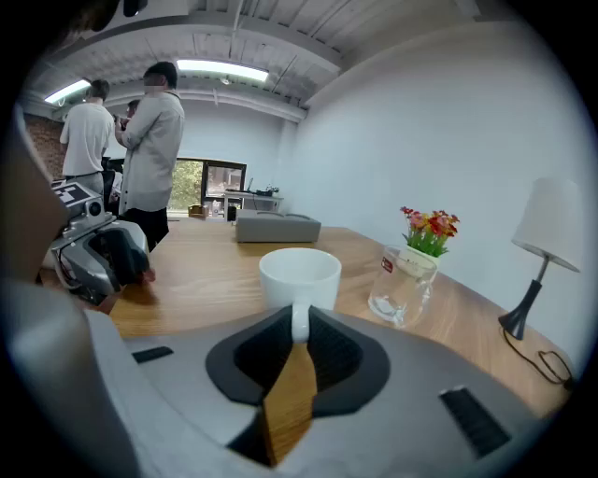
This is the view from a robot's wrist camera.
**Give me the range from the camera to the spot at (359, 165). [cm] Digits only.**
124

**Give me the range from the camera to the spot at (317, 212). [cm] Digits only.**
189

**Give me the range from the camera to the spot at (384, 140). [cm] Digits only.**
96

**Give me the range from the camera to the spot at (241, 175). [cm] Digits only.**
302

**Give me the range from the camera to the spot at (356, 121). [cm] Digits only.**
121

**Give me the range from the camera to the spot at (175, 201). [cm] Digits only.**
262

